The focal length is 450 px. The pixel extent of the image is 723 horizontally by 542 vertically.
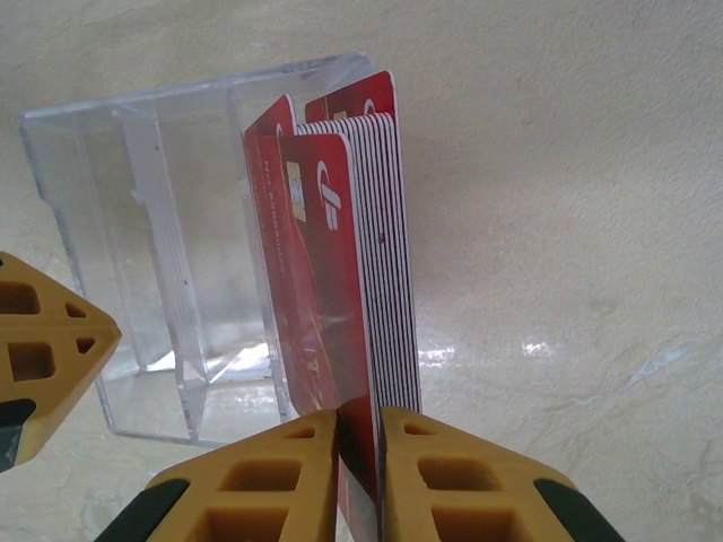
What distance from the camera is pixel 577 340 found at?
0.553ft

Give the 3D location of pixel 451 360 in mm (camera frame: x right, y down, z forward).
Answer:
(37, 37, 177)

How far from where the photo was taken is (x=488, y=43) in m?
0.144

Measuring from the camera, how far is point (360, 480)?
87mm

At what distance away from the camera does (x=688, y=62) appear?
0.456 feet

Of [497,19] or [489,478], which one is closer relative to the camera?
[489,478]

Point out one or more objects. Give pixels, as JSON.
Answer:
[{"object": "clear plastic case", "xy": [147, 237]}]

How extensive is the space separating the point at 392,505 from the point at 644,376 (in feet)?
0.492

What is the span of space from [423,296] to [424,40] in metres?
0.089

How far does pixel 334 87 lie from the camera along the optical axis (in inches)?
6.04

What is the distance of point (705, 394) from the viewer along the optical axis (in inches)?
6.65

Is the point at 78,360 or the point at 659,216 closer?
the point at 78,360

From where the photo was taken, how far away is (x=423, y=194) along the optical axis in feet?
0.523

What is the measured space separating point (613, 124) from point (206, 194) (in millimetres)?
145

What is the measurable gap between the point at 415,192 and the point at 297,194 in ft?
0.242

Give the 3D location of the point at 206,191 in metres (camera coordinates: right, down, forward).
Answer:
(-0.058, -0.029, 0.168)

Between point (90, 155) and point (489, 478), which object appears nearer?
point (489, 478)

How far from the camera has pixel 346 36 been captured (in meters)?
0.148
